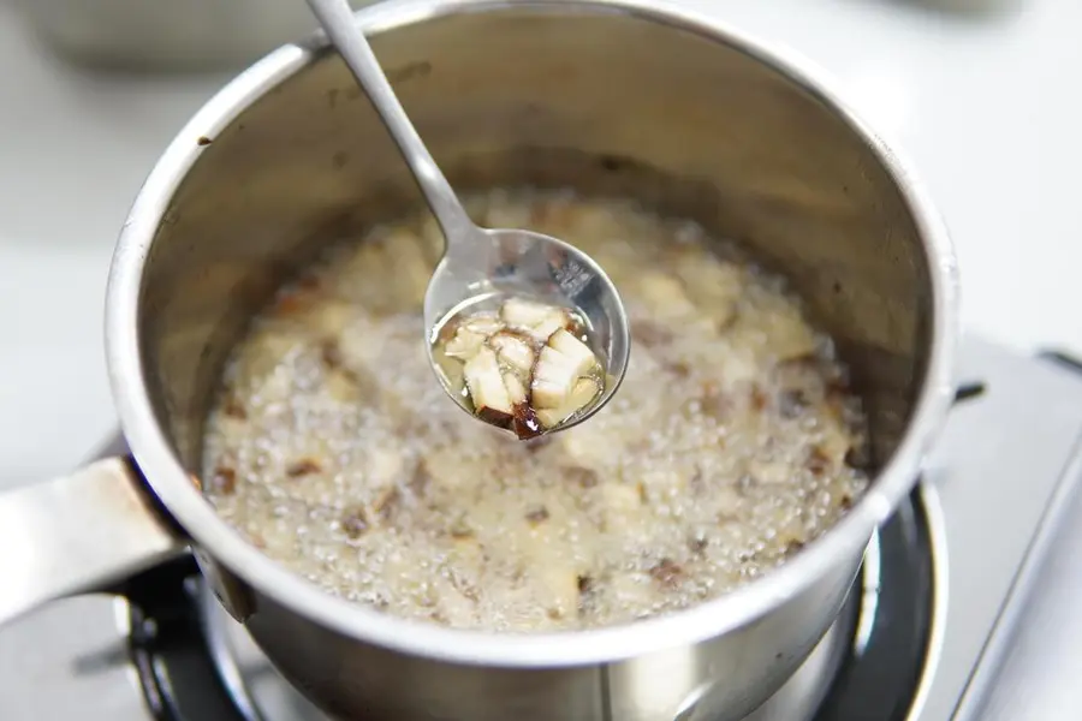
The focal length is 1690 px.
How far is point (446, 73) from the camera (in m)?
0.348
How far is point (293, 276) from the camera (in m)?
0.372
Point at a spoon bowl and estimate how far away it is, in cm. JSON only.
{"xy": [537, 284], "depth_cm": 35.5}
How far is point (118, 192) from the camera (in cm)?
41.5
